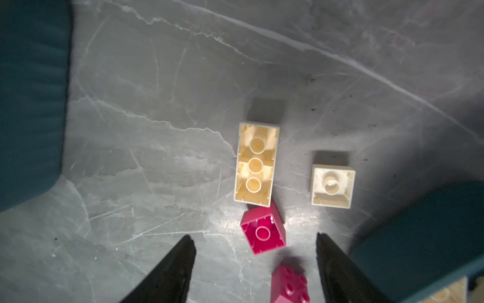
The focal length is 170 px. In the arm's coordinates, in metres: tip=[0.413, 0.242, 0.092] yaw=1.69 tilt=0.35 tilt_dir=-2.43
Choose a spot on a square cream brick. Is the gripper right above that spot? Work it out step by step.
Square cream brick: at (332, 186)
Spot straight below the gripper: (263, 197)
Gap right in the image ≈ 0.057 m
Gap up in the image ≈ 0.008 m
Image right, in the arm's axes = (cos(yaw), sin(yaw)) = (cos(1.69), sin(1.69)) = (-0.119, 0.993)
Image up, in the arm's axes = (-sin(yaw), cos(yaw)) = (-0.993, -0.119)
Move = gap right * image right + gap up * image up = 0.057 * (-0.119, 0.993) + 0.008 * (-0.993, -0.119) = (-0.015, 0.056) m
New position = tip + move = (0.413, 0.242) + (-0.015, 0.056) = (0.398, 0.298) m
Length of the move = sqrt((-0.015)^2 + 0.056^2) = 0.058 m
Lined up (within 0.02 m)? 0.058 >= 0.02, so no
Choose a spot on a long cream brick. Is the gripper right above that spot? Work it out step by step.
Long cream brick: at (256, 163)
Spot straight below the gripper: (263, 197)
Gap right in the image ≈ -0.006 m
Gap up in the image ≈ 0.028 m
Image right, in the arm's axes = (cos(yaw), sin(yaw)) = (cos(1.69), sin(1.69)) = (-0.119, 0.993)
Image up, in the arm's axes = (-sin(yaw), cos(yaw)) = (-0.993, -0.119)
Move = gap right * image right + gap up * image up = -0.006 * (-0.119, 0.993) + 0.028 * (-0.993, -0.119) = (-0.027, -0.009) m
New position = tip + move = (0.413, 0.242) + (-0.027, -0.009) = (0.386, 0.233) m
Length of the move = sqrt((-0.027)^2 + (-0.009)^2) = 0.028 m
Lined up (within 0.02 m)? 0.028 >= 0.02, so no
